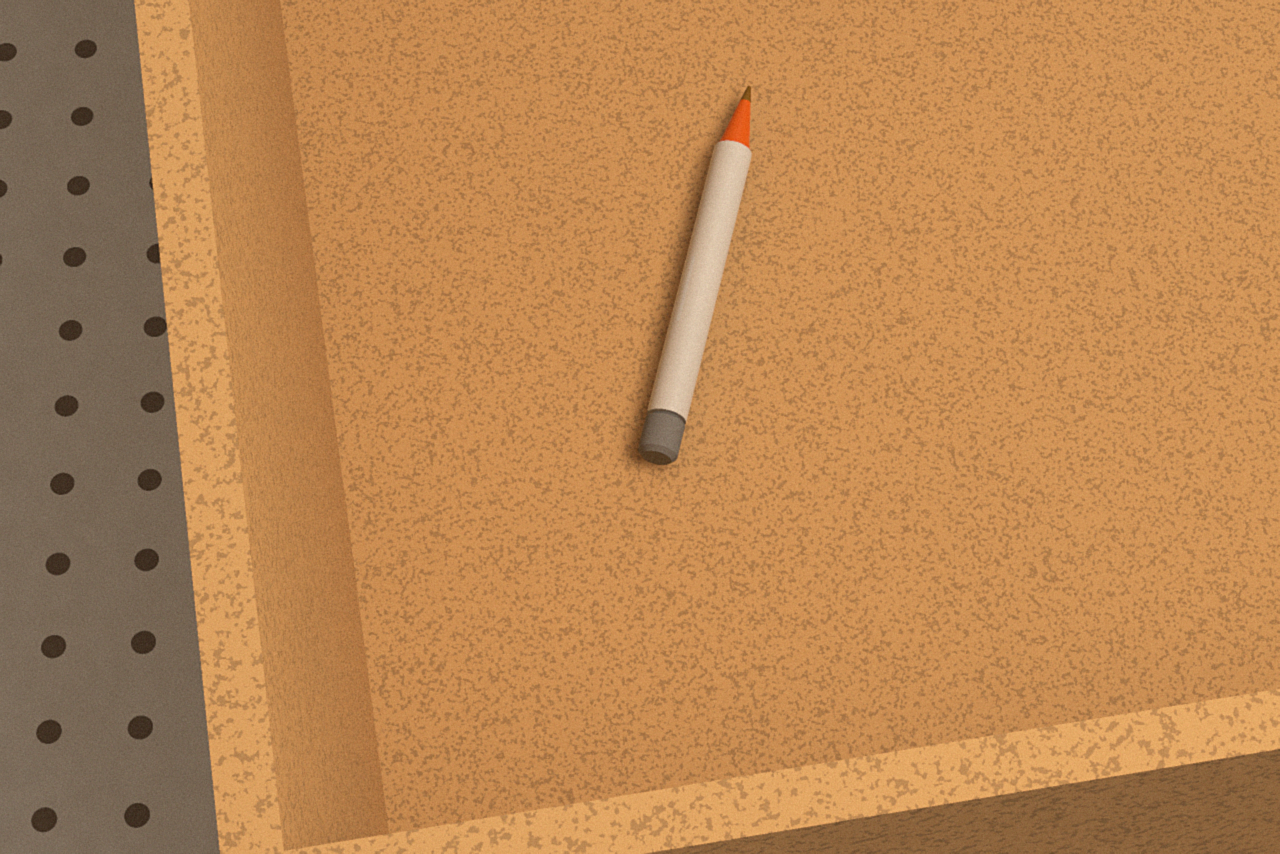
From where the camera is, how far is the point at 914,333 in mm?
518

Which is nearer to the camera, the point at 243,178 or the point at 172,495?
the point at 243,178

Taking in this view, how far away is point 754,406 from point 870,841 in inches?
10.16

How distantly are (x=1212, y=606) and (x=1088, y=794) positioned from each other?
246 millimetres

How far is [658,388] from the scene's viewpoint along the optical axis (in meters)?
0.51

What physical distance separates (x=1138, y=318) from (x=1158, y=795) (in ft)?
0.89

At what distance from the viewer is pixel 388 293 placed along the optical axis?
522mm

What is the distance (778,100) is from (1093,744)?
30.8 centimetres

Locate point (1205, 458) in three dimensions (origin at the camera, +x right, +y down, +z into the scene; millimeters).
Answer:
(113, 6, 506)

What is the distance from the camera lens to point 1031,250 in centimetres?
52.7

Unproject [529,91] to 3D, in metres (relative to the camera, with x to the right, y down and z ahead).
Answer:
(-0.024, -0.072, 0.544)

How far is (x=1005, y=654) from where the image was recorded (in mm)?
488

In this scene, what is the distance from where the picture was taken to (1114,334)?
0.52 meters

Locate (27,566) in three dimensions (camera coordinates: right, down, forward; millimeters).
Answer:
(-120, 27, 499)

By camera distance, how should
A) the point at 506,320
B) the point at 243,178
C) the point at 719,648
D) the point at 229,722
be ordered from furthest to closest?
the point at 506,320 > the point at 719,648 > the point at 243,178 > the point at 229,722

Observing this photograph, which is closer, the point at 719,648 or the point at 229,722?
the point at 229,722

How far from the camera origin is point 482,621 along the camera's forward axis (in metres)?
0.49

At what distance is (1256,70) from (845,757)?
181 millimetres

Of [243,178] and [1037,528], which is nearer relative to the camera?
[243,178]

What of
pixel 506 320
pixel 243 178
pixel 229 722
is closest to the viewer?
pixel 229 722

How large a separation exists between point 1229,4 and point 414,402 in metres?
0.20

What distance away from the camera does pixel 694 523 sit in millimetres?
500

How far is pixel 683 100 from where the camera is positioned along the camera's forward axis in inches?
21.37
